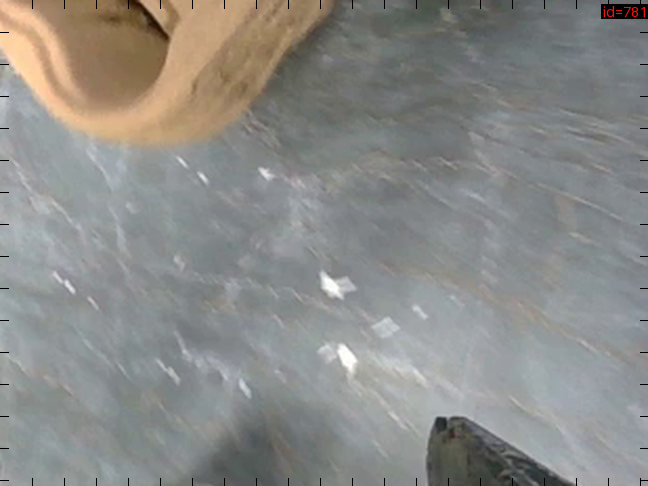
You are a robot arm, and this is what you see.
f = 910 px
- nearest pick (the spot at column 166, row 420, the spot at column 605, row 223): The spot at column 605, row 223.
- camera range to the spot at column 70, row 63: 10.6 inches.
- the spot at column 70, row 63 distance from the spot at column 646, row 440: 7.9 inches.
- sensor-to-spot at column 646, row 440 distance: 10.5 inches.
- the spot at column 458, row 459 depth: 5.2 inches.
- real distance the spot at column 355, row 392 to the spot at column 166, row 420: 3.2 inches.
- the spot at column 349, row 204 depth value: 12.1 inches.
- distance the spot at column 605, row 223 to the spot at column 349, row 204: 3.2 inches.
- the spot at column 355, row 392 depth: 12.0 inches.
